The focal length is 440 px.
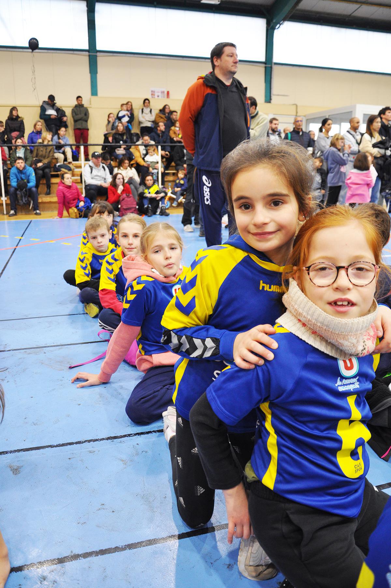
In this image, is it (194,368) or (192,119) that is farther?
(192,119)

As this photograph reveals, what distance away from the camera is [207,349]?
1.04 m

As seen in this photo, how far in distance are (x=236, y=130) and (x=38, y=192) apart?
7.93 metres

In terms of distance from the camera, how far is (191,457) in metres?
1.26

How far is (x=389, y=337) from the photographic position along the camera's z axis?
1074mm

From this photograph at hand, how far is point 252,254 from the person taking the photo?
1.06 meters

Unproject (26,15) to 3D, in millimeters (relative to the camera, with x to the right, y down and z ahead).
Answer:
(-4482, -7376, 11742)

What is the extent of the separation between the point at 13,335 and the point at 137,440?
1415mm

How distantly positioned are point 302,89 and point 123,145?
7748mm

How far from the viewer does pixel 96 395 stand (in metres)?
2.03

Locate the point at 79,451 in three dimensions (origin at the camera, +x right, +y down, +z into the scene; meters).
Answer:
(-0.42, 0.58, 1.62)

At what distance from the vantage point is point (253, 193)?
1.01 metres

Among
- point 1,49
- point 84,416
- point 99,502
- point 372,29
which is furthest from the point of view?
point 372,29

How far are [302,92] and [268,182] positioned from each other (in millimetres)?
15435

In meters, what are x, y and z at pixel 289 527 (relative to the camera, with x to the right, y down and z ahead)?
(0.19, 0.47, 0.90)

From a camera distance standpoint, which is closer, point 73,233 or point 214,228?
point 214,228

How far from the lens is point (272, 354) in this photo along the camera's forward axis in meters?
0.85

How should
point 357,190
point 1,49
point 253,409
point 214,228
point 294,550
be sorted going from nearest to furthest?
point 294,550, point 253,409, point 214,228, point 357,190, point 1,49

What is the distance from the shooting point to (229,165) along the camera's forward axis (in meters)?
1.08

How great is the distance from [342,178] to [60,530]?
281 inches

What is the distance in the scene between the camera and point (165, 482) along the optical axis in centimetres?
146

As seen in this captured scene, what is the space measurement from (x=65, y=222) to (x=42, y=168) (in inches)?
99.4

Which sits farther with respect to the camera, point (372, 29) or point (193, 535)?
point (372, 29)
